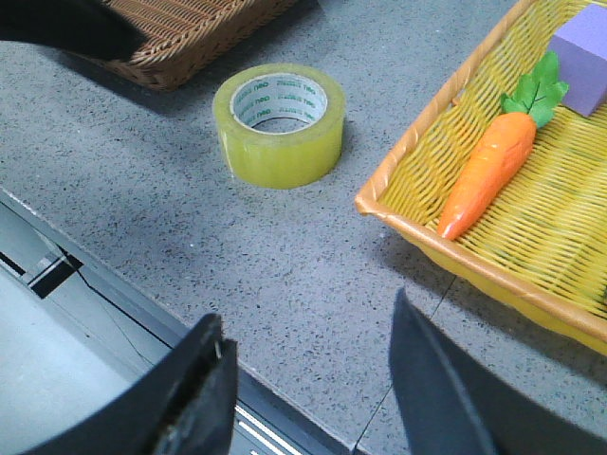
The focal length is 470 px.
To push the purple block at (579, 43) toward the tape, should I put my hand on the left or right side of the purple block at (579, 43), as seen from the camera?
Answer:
right
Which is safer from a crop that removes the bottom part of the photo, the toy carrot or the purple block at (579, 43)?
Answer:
the purple block
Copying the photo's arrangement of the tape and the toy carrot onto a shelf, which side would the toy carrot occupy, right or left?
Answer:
right
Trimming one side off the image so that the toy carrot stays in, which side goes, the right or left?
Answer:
left
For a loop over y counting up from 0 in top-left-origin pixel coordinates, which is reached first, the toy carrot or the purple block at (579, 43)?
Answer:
the purple block
